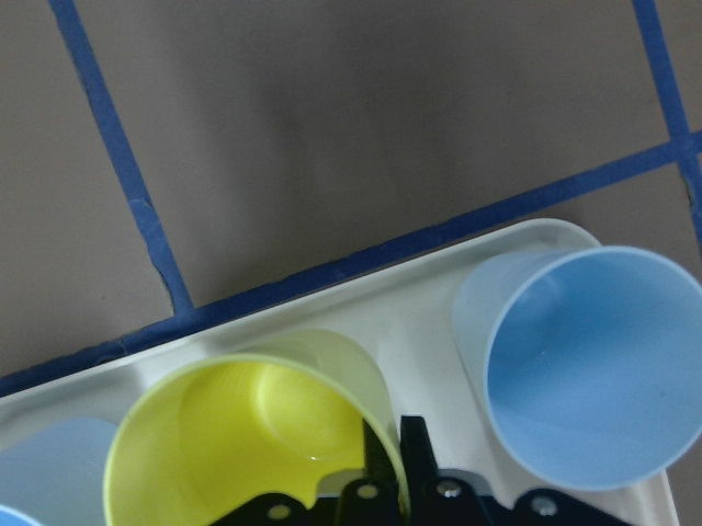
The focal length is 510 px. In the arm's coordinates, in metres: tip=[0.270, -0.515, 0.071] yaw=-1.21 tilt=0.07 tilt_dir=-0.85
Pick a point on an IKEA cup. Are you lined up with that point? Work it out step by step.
IKEA cup: pixel (52, 471)
Going straight down, the gripper lands at: (380, 405)
Offset right in the image ≈ -0.114 m
Offset up in the image ≈ -0.010 m
Image right, in the arm's axes = (cos(yaw), sin(yaw)) = (cos(-1.21), sin(-1.21)) = (0.353, -0.936)
Image up, in the arm's axes = (-sin(yaw), cos(yaw)) = (0.936, 0.353)
Move = offset right × image right + offset up × image up = -0.114 × (0.353, -0.936) + (-0.010) × (0.936, 0.353) = (-0.050, 0.103) m
New position = tip + move = (0.270, -0.515) + (-0.050, 0.103) = (0.220, -0.412) m
Length of the move = √((-0.050)² + 0.103²) = 0.114 m
Lined up (within 0.02 m)? 0.114 ≥ 0.02, so no
